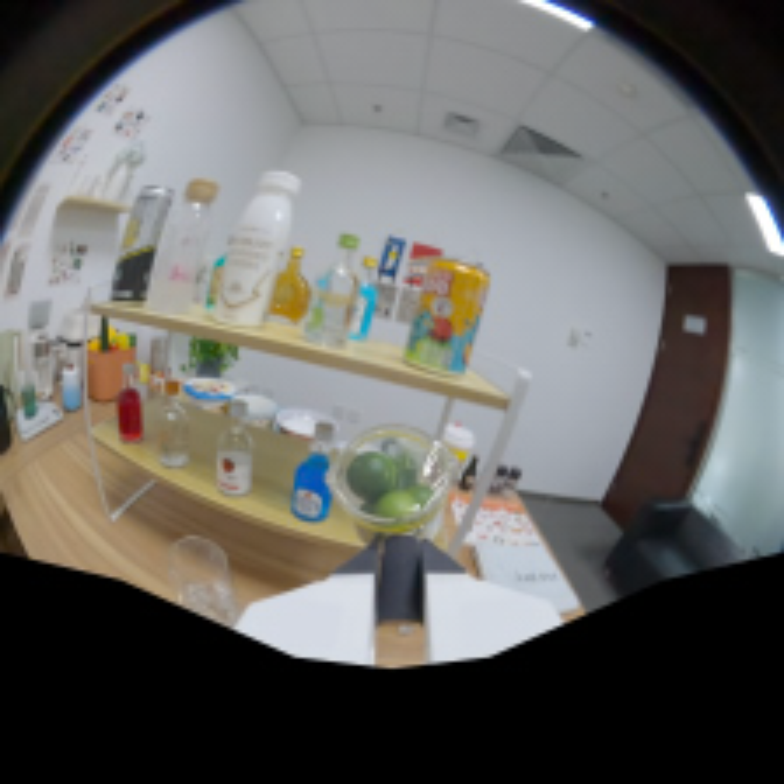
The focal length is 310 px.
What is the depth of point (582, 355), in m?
2.084
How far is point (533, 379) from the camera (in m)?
2.130
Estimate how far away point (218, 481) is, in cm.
26.8
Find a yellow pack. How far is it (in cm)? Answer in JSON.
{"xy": [446, 316], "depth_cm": 22.6}
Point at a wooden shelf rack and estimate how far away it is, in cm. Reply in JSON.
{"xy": [264, 341], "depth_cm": 21.8}
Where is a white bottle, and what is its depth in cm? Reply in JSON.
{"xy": [260, 246], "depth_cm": 21.6}
